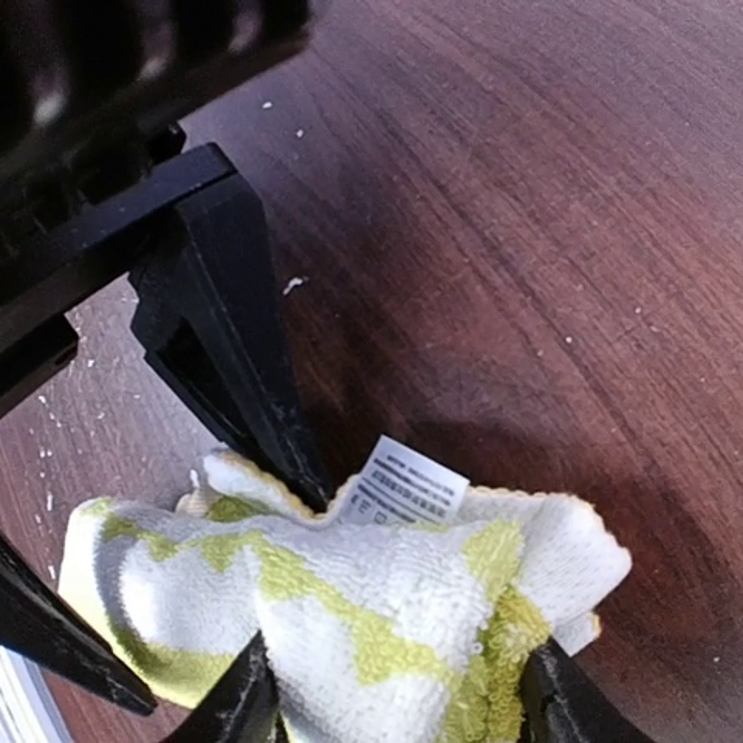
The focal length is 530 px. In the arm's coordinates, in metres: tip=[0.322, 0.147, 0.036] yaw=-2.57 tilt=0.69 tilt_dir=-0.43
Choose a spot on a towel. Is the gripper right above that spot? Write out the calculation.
Towel: pixel (401, 630)
Going straight down, the gripper lands at: (401, 649)
Error right in the picture ≈ 0.011 m
Error up in the picture ≈ 0.015 m
Picture right, in the arm's axes = (cos(yaw), sin(yaw)) = (cos(-2.57), sin(-2.57)) = (-0.841, -0.541)
Picture up, in the arm's axes = (-sin(yaw), cos(yaw)) = (0.541, -0.841)
Move = error right * picture right + error up * picture up = 0.011 * (-0.841, -0.541) + 0.015 * (0.541, -0.841) = (-0.001, -0.019) m
New position = tip + move = (0.322, 0.147) + (-0.001, -0.019) = (0.321, 0.128) m
Distance to move = sqrt((-0.001)^2 + (-0.019)^2) = 0.019 m
Lined up (within 0.02 m)? 0.019 < 0.02, so yes
